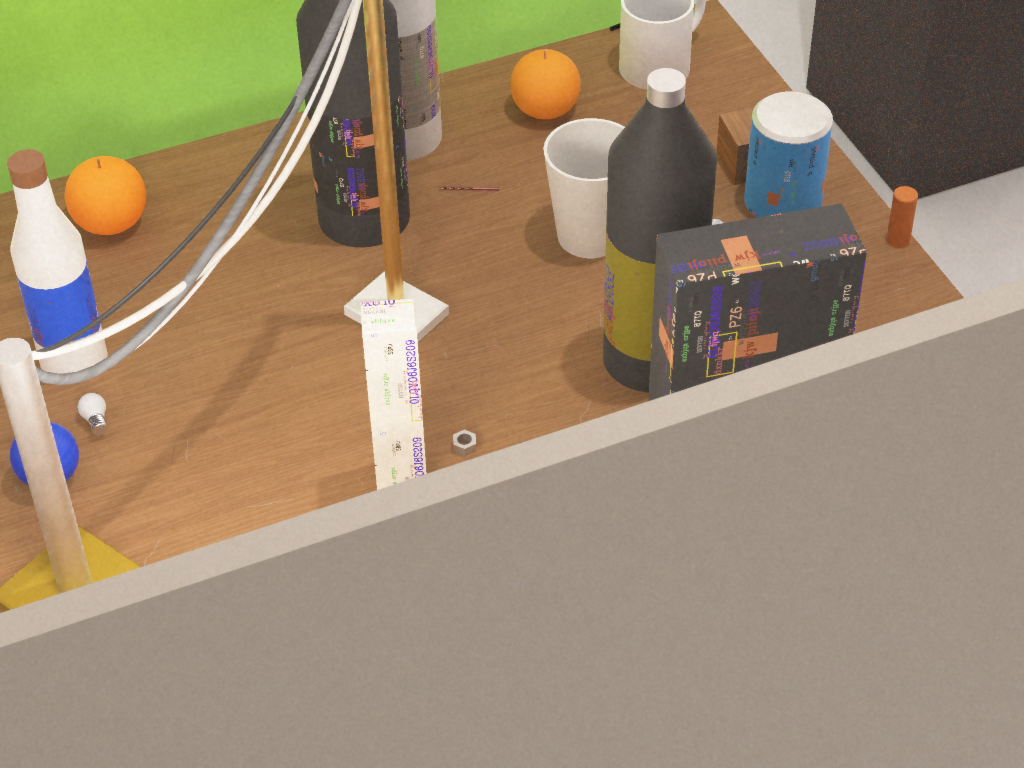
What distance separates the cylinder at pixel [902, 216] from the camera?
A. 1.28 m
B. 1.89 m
B
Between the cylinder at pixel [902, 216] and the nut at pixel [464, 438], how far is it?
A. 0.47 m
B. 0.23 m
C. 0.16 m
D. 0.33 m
A
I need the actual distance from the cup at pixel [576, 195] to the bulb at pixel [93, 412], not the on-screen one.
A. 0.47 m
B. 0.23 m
A
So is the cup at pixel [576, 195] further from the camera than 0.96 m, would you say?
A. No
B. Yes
B
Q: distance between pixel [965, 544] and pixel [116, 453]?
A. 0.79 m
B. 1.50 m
A
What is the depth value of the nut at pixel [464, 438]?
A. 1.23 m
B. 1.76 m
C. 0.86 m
B
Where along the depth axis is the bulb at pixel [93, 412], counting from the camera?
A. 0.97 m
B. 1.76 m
B
